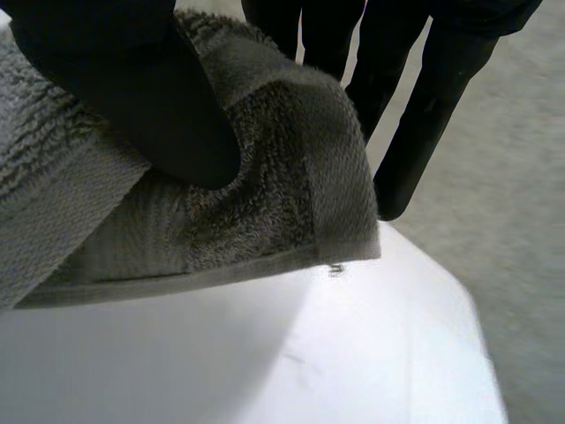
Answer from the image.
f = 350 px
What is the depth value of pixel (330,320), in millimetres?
315 mm

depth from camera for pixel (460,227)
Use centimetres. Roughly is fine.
57 cm

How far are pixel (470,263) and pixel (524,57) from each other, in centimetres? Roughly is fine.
32 cm

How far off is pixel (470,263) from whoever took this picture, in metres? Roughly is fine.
0.58 m

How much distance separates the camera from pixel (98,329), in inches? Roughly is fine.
8 in

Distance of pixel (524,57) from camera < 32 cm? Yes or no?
no

